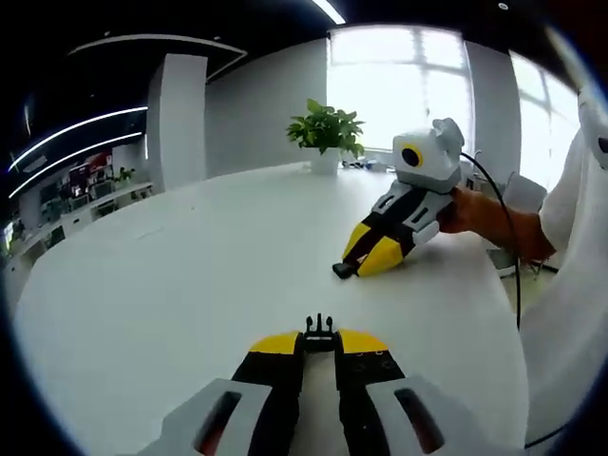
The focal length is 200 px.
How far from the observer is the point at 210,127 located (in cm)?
280.3

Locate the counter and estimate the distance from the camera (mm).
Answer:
[171,276], 195 mm

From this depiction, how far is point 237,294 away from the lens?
17.8 cm

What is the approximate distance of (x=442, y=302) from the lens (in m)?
0.16

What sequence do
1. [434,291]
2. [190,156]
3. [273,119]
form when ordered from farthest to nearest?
[273,119] → [190,156] → [434,291]

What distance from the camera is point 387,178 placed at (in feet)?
2.83

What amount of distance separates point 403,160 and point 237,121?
3138 millimetres

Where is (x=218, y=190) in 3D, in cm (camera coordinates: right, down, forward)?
(-32.6, -16.6, 63.6)

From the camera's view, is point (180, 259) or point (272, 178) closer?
point (180, 259)

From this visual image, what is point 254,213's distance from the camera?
1.297 ft

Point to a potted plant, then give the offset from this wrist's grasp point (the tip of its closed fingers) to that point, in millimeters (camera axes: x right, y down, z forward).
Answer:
(325, 128), offset (58, -517, 643)

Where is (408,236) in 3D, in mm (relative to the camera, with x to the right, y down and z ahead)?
(97, -2, 186)

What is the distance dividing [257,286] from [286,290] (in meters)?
0.03

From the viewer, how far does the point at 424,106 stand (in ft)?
5.10

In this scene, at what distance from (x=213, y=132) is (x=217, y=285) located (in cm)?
360.5

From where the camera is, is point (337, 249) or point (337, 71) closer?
point (337, 249)

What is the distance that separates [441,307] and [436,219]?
91mm

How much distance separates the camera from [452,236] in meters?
0.29

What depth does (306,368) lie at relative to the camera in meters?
0.11
